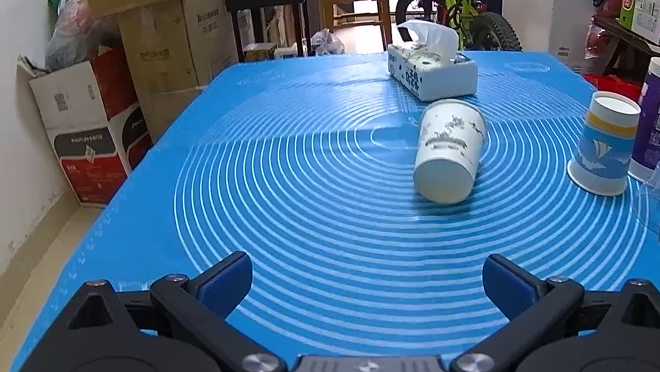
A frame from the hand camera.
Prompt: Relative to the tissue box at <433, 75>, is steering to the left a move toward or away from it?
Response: Away from.

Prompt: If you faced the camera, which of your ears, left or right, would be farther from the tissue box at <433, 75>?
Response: Right.

